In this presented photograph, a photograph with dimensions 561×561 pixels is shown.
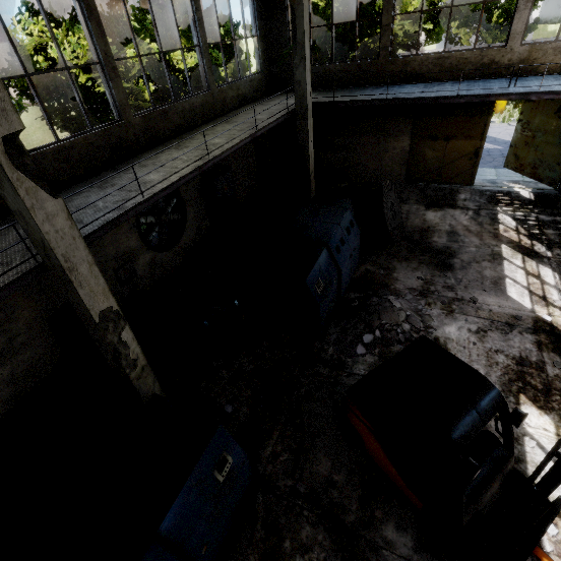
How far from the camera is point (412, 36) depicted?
96.6 feet

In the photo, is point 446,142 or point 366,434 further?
point 446,142

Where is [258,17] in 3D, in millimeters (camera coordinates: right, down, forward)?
(-907, -10639, 12714)

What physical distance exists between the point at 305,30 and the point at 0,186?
10.1 m

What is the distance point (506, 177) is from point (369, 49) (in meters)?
9.18

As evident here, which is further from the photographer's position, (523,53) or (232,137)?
(523,53)

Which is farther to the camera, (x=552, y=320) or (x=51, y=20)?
(x=51, y=20)

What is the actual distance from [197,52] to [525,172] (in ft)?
46.3

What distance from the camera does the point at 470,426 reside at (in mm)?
4209

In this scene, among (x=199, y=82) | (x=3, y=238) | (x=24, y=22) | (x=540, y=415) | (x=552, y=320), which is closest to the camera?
(x=3, y=238)

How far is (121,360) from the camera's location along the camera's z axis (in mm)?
5926

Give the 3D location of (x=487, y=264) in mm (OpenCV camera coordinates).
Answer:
(6139, -505, 10057)

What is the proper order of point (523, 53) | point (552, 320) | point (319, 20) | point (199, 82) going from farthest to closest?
point (199, 82)
point (319, 20)
point (523, 53)
point (552, 320)

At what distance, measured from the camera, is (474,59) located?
11.5 metres

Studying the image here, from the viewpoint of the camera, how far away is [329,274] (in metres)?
8.39

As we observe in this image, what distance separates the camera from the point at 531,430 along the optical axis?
6.28m

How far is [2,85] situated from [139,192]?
122 inches

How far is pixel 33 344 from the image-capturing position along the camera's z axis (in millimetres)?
7175

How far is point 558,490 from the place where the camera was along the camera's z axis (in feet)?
18.2

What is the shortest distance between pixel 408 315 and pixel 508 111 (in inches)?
938

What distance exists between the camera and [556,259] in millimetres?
9962

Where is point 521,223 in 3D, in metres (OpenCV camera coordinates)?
(8.30, -2.02, 11.65)

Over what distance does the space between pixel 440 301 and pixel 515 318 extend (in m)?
1.66
